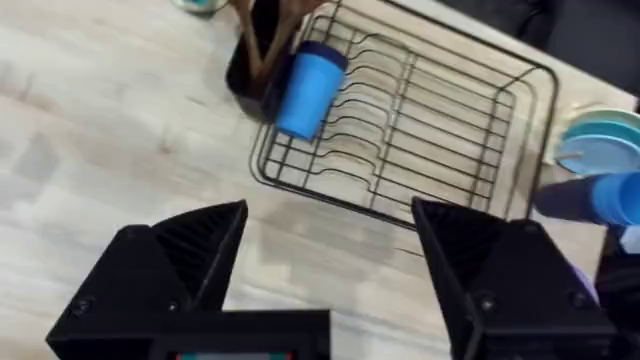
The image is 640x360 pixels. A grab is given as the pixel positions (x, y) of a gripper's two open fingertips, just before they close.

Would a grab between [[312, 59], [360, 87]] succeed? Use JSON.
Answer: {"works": false, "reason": "finger_hits_object"}

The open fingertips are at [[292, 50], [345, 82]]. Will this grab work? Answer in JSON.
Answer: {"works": true}

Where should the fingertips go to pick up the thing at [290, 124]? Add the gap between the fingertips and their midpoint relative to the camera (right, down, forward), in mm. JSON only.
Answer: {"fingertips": [[285, 77], [334, 103]], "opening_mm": 75, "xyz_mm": [-19, -114, 491]}

